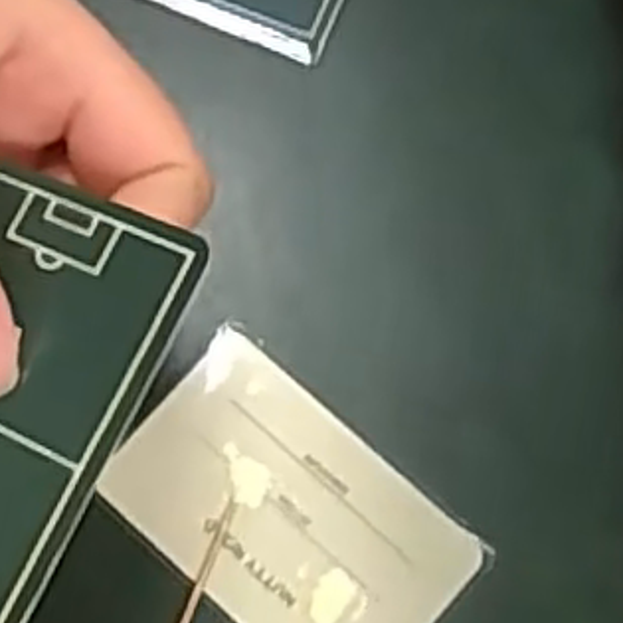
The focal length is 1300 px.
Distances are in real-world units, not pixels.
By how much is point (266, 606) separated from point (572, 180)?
5.57 inches

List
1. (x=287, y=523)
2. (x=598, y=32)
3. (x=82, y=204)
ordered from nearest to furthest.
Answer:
(x=82, y=204) < (x=287, y=523) < (x=598, y=32)

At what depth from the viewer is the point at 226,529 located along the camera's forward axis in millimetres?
323

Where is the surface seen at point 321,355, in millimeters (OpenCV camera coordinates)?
(2, 11, 339)

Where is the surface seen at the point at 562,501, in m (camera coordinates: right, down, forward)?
(0.062, 0.047, 0.335)

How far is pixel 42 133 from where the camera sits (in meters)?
0.233

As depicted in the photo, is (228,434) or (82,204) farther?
(228,434)

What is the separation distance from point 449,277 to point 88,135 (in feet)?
0.483

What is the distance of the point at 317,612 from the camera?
321 mm

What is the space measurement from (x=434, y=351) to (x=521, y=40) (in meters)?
0.092

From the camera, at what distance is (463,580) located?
1.076 ft

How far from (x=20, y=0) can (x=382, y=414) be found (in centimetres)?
15.5

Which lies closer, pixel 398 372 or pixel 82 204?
pixel 82 204

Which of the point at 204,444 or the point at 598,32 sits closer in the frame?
the point at 204,444

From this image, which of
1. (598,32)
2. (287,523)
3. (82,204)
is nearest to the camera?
(82,204)

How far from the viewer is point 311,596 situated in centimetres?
32.2

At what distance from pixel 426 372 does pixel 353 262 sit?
0.114 feet

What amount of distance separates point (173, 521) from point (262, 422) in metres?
0.033

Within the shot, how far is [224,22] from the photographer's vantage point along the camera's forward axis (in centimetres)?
34.9

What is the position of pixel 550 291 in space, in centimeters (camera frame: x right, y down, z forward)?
(6.3, -0.6, 35.5)

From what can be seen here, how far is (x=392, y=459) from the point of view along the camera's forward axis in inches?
13.11

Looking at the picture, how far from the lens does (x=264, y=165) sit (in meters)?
0.345

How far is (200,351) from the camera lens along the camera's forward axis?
0.334 meters
